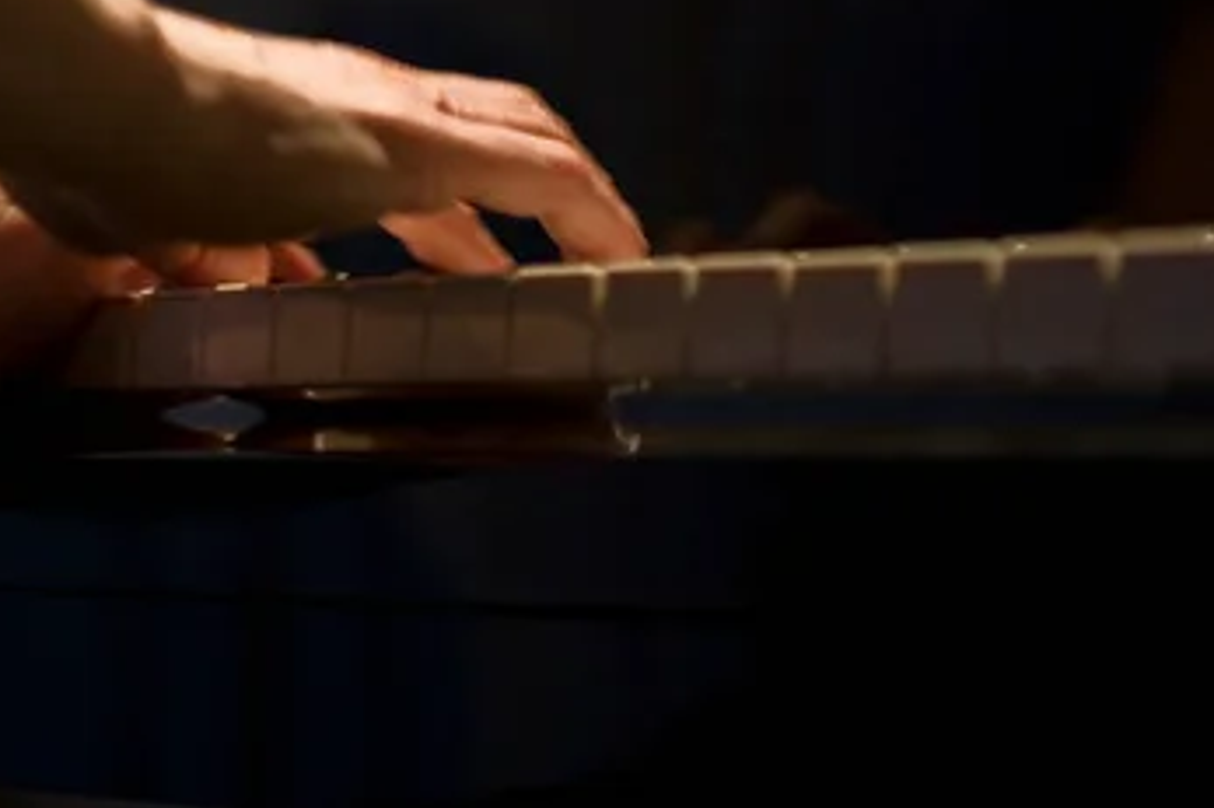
Check whether the white piano key at <1058, 306> measures more than 0.94 cm from side to side.
1: No
2: Yes
2: Yes

Distance of the white piano key at <1058, 306> from the lens?
1: 234.7 cm
2: 130.6 cm
3: 72.7 cm
4: 40.4 cm
3: 72.7 cm

